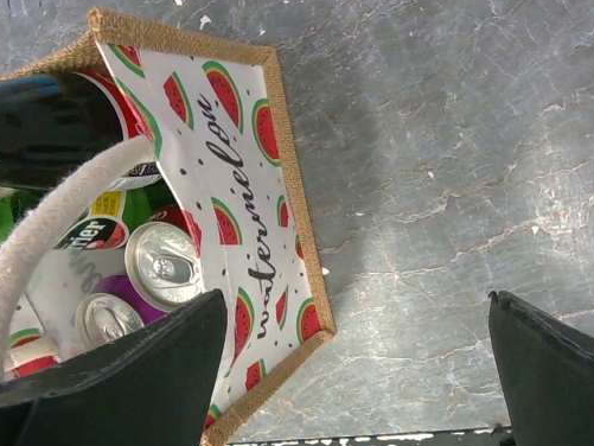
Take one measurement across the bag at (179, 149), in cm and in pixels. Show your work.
True size ≈ 24.0 cm
Opposite edges: (94, 8), (305, 359)
Apparent size = √((305 - 94)² + (359 - 8)²) = 410 px
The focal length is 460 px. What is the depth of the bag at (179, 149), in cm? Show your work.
Distance from the camera = focal length × true size / apparent size = 460 × 24.0 / 410 = 26.9 cm
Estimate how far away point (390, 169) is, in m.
0.327
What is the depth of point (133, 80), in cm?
20.2
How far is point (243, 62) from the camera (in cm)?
30.5
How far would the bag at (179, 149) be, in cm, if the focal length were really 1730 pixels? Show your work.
Distance from the camera = focal length × true size / apparent size = 1730 × 24.0 / 410 = 101.3 cm
